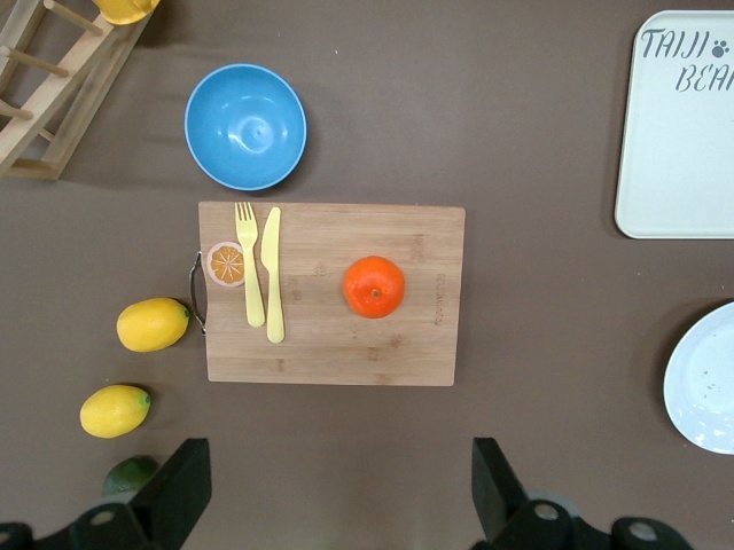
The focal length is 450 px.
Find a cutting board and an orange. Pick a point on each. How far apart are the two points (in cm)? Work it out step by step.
Cutting board: at (333, 346), depth ≈ 58.5 cm
Orange: at (373, 287), depth ≈ 51.1 cm
Offset across the image ≈ 9.5 cm
Depth offset = 58.5 - 51.1 = 7.4 cm
Total distance = sqrt(offset across the image^2 + depth offset^2) = sqrt(9.5^2 + 7.4^2) = 12.0 cm
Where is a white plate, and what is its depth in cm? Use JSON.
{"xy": [700, 375], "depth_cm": 60.9}
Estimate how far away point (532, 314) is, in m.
0.594
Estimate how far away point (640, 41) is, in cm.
52.6
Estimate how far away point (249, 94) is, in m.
0.516
